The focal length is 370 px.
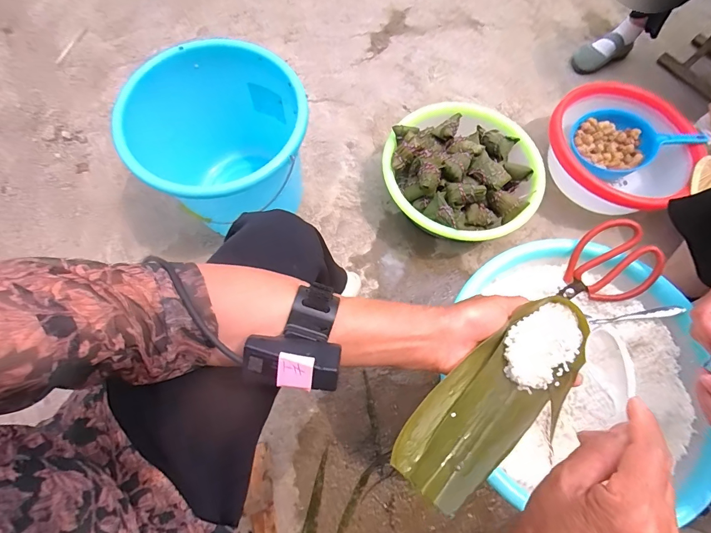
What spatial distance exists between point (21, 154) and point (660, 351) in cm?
139.0

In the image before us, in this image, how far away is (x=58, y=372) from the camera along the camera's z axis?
21.7 centimetres

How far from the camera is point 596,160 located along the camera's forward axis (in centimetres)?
95.3

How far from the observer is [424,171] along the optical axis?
0.81 meters

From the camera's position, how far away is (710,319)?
14.60 inches

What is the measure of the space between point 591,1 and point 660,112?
619mm

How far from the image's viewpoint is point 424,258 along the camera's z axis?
2.995ft

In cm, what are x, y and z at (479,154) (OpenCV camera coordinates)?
(28.5, -25.5, 86.2)

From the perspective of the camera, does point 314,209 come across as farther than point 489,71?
No

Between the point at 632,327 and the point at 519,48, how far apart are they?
106.1cm

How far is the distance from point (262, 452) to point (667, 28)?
5.342 ft

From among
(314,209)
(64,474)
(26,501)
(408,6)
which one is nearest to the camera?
(26,501)

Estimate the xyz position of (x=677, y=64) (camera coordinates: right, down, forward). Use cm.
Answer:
(100.8, -63.0, 117.2)

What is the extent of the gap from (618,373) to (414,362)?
164 millimetres

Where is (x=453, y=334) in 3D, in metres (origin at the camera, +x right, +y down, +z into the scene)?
(0.083, 0.058, 0.314)

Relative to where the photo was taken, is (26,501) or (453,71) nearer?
(26,501)

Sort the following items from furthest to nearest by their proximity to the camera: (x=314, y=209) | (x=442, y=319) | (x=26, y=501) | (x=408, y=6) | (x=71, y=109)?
1. (x=408, y=6)
2. (x=71, y=109)
3. (x=314, y=209)
4. (x=442, y=319)
5. (x=26, y=501)

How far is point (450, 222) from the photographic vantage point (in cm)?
81.2

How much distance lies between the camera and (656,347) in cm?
49.7

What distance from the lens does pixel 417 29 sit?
48.24 inches

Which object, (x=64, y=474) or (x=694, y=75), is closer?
(x=64, y=474)

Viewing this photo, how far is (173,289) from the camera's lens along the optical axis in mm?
276

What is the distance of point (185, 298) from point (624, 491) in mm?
304
